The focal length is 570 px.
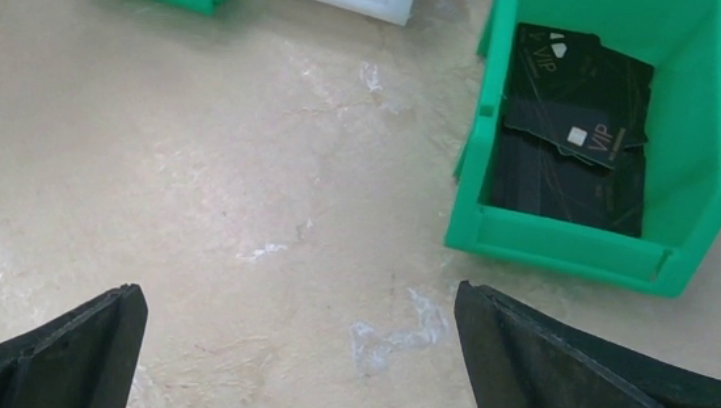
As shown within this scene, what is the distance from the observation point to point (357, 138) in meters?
0.365

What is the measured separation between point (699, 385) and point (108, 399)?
0.106 meters

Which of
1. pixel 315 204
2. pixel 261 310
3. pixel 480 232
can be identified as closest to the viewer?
pixel 480 232

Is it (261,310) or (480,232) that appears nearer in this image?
(480,232)

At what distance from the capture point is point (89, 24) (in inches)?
15.40

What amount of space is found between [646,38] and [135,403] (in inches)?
14.63

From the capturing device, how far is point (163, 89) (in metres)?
0.374

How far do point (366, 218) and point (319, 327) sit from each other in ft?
0.230

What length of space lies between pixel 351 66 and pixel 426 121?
64mm

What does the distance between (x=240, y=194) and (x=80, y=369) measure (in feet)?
0.831

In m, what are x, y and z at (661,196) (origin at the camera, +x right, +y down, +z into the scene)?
(0.163, -0.005, 0.326)

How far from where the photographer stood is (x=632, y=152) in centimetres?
35.3

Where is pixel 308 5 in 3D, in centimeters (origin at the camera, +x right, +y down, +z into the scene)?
(-3.7, -14.2, 39.8)

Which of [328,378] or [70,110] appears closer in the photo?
[328,378]

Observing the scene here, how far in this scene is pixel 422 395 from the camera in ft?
1.036

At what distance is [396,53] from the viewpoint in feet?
1.266

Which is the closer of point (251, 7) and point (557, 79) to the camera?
point (557, 79)

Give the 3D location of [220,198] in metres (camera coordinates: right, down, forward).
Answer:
(-0.088, -0.003, 0.350)

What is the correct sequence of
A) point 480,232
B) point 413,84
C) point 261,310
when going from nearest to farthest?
1. point 480,232
2. point 261,310
3. point 413,84

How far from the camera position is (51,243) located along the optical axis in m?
0.338

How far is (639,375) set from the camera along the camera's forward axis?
84 millimetres

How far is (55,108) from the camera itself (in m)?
0.368

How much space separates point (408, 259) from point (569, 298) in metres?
0.092
